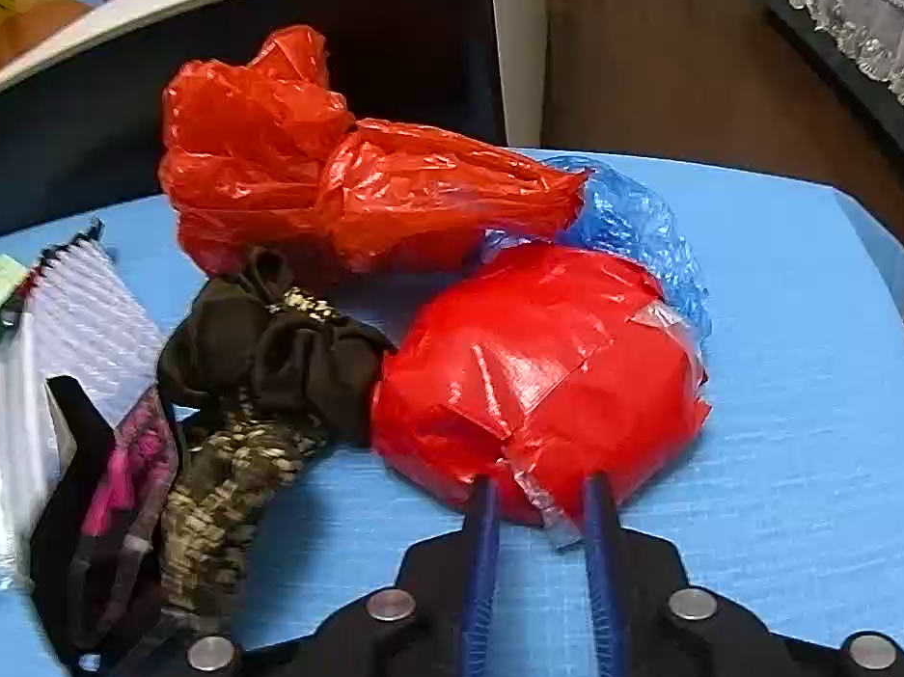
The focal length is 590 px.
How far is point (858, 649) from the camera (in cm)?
6.4
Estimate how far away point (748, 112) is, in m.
0.926
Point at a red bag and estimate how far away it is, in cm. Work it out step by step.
Pixel: (552, 367)
Endpoints: (410, 478), (665, 305)
Size in the image = √((665 − 410)² + (478 − 305)²) = 308 px
True size ≈ 7.6 cm
Distance = focal length × true size ÷ size in the image = 590 × 7.6 ÷ 308 = 14.6 cm
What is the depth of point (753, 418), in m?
0.156
